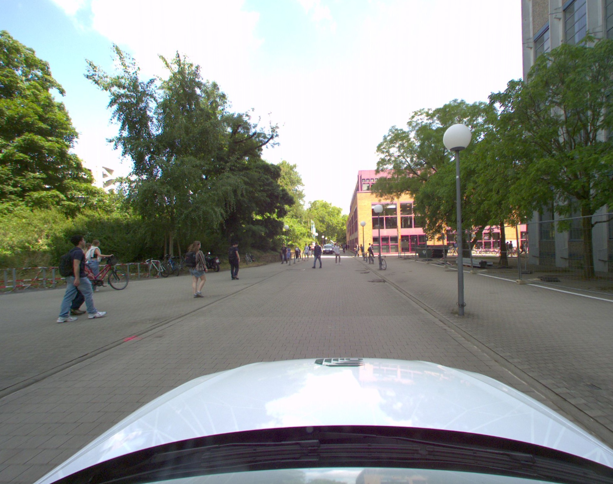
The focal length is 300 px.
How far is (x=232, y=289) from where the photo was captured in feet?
36.3

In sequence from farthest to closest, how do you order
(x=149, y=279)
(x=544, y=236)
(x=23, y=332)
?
(x=544, y=236) → (x=149, y=279) → (x=23, y=332)

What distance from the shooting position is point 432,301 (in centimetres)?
726

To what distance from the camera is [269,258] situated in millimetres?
29992

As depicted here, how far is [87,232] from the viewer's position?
17.1 metres

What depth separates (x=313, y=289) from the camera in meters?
10.5

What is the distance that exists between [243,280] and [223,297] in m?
4.56

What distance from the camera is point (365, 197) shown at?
139ft

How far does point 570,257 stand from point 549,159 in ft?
47.0

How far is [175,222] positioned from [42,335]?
10.5m

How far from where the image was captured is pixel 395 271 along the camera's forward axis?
15.9 m

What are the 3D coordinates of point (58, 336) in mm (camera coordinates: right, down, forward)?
(-4362, 1662, 5709)

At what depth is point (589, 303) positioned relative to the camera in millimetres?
5834

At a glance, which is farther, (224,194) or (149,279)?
(224,194)

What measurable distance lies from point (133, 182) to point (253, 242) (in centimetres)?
1348

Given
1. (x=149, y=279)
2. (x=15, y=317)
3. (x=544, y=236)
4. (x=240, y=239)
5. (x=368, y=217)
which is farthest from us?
(x=368, y=217)

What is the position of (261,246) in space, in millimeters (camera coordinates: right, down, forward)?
(-4305, 463, 29996)

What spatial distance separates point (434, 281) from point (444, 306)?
449 cm

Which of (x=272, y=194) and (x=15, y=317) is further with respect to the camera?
(x=272, y=194)

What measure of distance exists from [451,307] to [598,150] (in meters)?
5.21

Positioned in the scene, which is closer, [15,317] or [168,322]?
[168,322]

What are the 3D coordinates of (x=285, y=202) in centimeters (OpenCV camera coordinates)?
(-190, -381, 2958)

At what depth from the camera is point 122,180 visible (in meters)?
17.9
